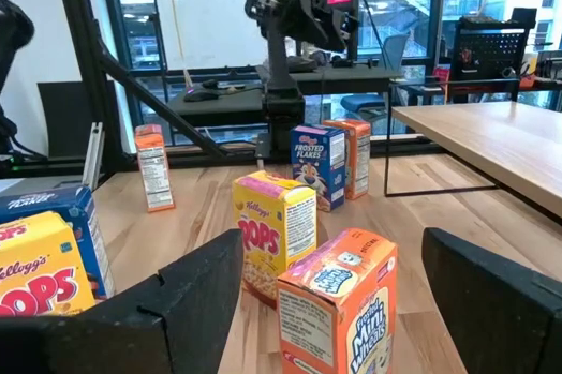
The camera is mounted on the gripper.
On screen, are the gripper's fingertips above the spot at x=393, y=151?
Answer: no
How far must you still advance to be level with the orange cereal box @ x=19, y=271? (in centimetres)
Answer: 10.5
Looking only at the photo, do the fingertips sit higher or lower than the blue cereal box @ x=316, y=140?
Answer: lower
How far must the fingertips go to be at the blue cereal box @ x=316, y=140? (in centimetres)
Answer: 39.8
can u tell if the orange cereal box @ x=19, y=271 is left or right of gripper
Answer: left
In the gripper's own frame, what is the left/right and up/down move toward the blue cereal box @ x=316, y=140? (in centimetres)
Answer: right by 0.8, down by 6.3
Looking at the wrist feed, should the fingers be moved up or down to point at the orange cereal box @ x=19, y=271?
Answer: down
